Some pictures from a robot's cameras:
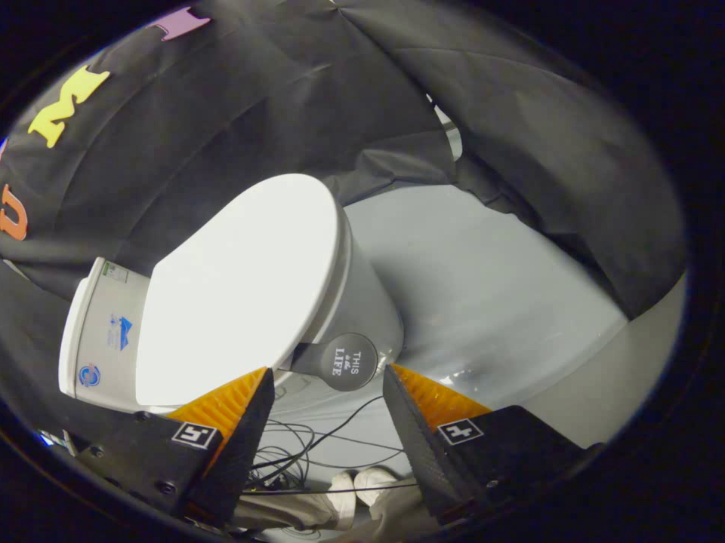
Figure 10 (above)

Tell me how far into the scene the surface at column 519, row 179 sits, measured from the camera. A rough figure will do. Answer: about 45 centimeters
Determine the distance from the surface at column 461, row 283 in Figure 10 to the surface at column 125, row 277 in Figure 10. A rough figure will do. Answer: about 80 centimeters
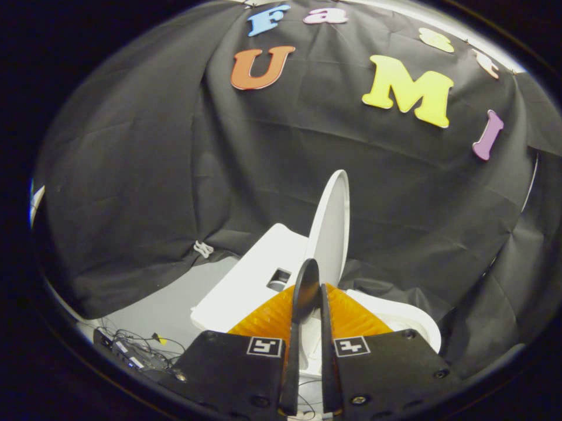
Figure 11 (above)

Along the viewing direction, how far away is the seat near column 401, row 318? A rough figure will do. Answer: about 43 centimeters
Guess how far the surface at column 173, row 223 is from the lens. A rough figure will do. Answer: about 106 centimeters
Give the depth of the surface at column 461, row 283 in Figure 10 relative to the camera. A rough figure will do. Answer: about 55 centimeters
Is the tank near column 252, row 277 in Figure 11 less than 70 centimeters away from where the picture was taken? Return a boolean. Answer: true
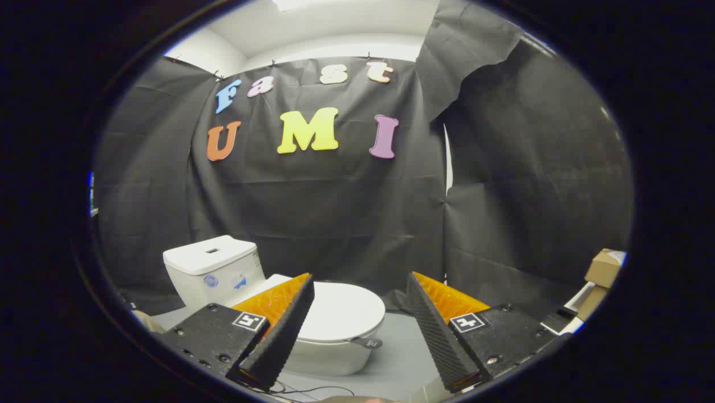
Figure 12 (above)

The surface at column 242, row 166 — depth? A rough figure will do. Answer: about 108 centimeters
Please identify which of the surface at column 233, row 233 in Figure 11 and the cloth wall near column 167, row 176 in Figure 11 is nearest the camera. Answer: the cloth wall near column 167, row 176 in Figure 11
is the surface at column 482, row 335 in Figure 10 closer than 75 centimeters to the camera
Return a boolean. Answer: true
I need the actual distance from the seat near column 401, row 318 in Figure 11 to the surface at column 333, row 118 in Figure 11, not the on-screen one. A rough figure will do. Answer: about 96 centimeters
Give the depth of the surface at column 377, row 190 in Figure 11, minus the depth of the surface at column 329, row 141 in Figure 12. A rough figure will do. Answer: -26 centimeters
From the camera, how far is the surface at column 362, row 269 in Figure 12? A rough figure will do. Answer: about 111 centimeters
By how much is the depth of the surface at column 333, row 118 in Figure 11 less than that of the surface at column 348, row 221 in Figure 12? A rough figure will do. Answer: 38 centimeters
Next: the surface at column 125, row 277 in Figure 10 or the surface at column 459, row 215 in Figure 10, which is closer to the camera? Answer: the surface at column 125, row 277 in Figure 10
